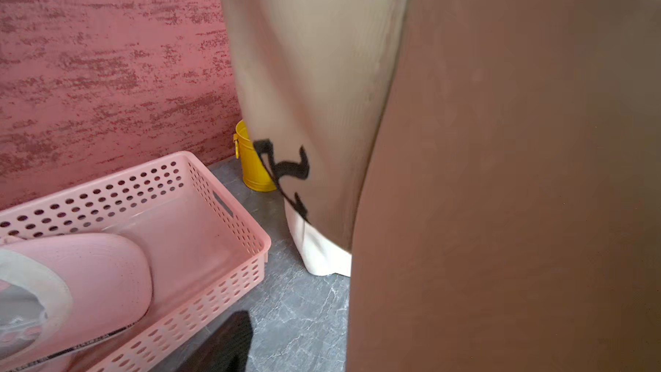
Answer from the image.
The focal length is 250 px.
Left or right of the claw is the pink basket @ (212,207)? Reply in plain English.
That's left.
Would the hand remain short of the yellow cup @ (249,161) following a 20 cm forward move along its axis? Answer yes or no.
Yes.
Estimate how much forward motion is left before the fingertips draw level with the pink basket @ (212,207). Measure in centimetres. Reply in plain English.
The pink basket @ (212,207) is 30 cm ahead.
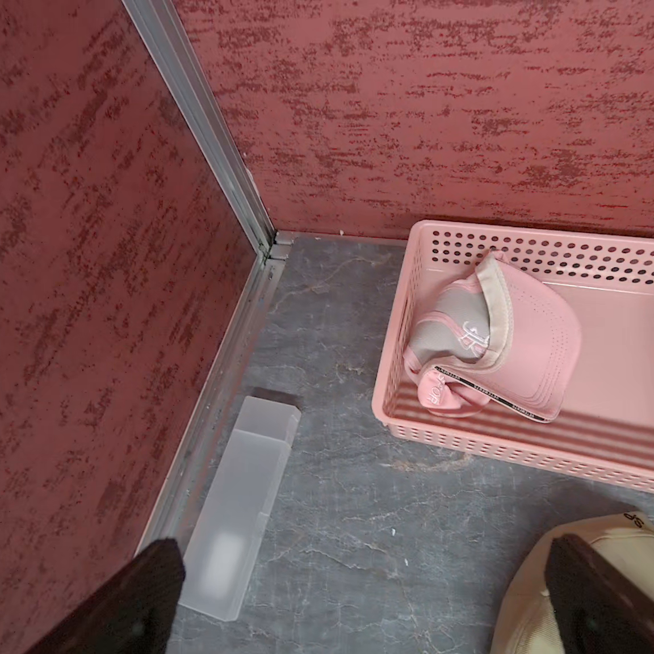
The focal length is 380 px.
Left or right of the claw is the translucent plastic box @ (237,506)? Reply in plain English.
That's left.
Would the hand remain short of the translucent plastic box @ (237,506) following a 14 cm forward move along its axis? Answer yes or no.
Yes.
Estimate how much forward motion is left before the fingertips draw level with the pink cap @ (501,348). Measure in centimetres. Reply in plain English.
The pink cap @ (501,348) is 34 cm ahead.
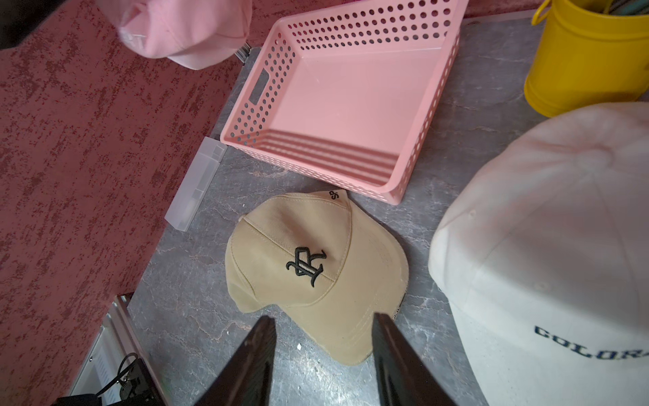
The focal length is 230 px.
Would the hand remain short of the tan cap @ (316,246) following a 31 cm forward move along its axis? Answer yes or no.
No.
